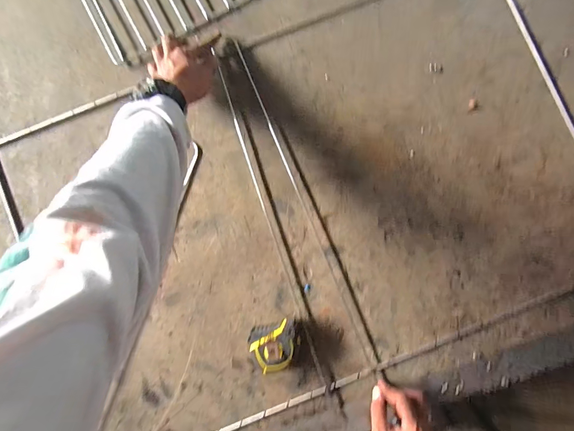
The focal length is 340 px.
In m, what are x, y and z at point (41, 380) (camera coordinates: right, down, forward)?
(-0.119, 0.081, 0.186)

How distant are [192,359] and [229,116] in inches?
15.24

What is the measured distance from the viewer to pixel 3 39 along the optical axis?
642mm

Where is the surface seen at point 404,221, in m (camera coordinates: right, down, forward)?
(0.186, 0.009, 0.520)

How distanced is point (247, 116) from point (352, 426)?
0.505 meters

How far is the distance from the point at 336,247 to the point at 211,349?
248mm

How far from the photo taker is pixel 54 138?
2.004 ft

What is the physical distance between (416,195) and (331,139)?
0.162 m

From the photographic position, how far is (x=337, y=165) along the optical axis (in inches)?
21.41

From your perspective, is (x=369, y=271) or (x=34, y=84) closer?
(x=369, y=271)

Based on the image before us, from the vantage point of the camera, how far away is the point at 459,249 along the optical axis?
509 millimetres

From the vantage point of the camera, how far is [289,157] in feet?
1.811

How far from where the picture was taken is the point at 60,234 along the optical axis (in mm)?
263

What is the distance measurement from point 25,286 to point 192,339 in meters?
0.360

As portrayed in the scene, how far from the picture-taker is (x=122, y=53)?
603 mm

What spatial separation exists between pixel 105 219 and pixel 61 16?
53.5cm

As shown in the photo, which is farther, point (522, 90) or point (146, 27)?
point (146, 27)

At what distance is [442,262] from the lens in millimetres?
513

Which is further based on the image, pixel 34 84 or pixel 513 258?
pixel 34 84

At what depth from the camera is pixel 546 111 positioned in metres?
0.504

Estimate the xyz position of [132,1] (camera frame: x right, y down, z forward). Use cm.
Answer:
(-25.5, -36.0, 60.7)
